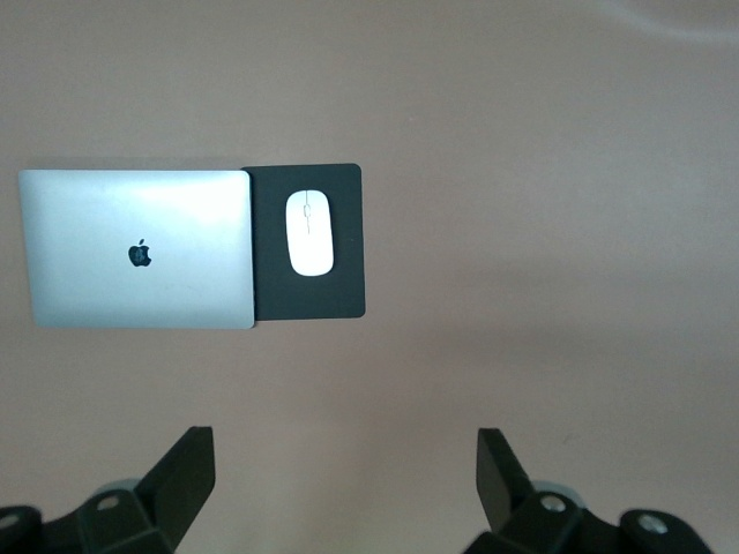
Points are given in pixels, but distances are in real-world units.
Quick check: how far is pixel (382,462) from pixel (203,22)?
~25.4 inches.
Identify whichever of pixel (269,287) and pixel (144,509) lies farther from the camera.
Pixel (269,287).
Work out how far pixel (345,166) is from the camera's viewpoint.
~23.5 inches.
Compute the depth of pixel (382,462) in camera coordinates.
~25.7 inches.
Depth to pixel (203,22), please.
~22.4 inches.
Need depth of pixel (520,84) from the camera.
~23.0 inches.
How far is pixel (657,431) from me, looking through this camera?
~25.7 inches.
